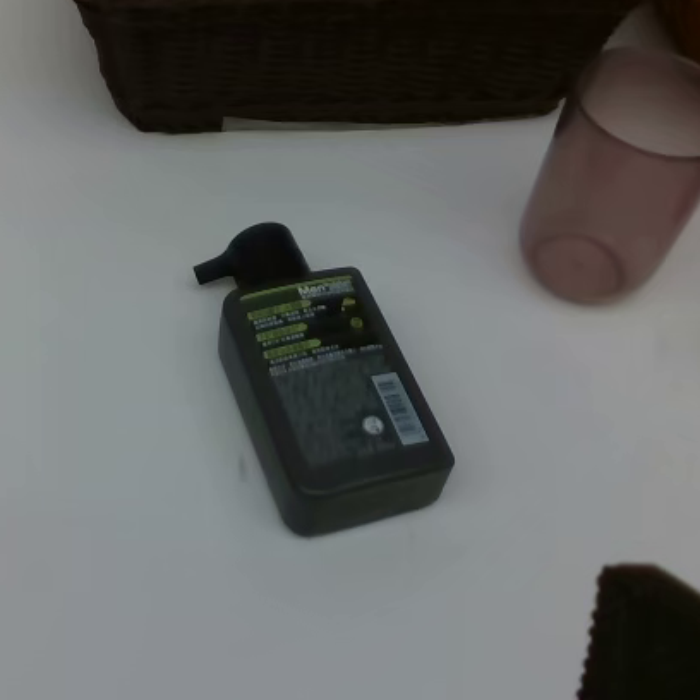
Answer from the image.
With y measured upward from the image's bottom edge, which of the cup or the flask comes first when sorting by y ascending? the flask
Moving the center of a region of interest from the flask over to the cup, is the horizontal move to the right or left? right
For a person standing opposite the camera and facing it, which side of the flask is the cup on from their point of view, left or right? left
If the image is covered over from the top downward, is the cup hidden before the flask? yes
